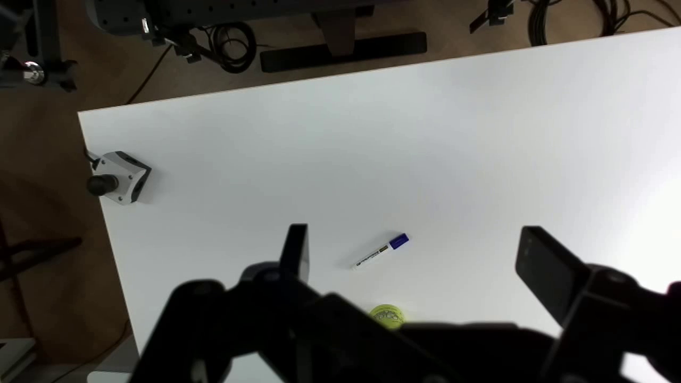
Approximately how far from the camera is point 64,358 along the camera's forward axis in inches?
70.56

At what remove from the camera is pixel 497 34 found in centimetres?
144.1

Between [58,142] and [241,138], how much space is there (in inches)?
50.69

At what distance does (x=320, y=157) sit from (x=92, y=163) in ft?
1.46

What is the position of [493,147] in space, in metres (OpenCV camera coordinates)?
(0.297, -0.090, 0.764)

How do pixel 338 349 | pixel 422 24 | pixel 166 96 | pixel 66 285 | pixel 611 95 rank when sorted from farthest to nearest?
1. pixel 66 285
2. pixel 166 96
3. pixel 422 24
4. pixel 611 95
5. pixel 338 349

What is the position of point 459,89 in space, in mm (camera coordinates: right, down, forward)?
(223, -199, 745)

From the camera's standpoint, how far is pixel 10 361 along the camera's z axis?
1.65 m

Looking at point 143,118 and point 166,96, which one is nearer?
point 143,118

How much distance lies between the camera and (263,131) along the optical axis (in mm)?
773

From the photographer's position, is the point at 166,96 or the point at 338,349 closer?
the point at 338,349

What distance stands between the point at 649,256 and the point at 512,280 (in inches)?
10.91

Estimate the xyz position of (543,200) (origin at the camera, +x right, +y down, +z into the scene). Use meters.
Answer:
(0.402, 0.014, 0.780)

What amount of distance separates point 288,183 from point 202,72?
985mm

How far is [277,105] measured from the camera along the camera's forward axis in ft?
2.50

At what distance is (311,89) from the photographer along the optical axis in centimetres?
75.4

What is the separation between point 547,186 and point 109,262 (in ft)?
5.64

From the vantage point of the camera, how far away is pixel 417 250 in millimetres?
809

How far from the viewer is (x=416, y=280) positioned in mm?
822

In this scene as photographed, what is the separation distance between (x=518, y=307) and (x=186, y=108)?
79.6 centimetres

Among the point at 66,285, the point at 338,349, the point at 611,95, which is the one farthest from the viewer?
the point at 66,285

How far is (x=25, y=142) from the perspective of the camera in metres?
1.62
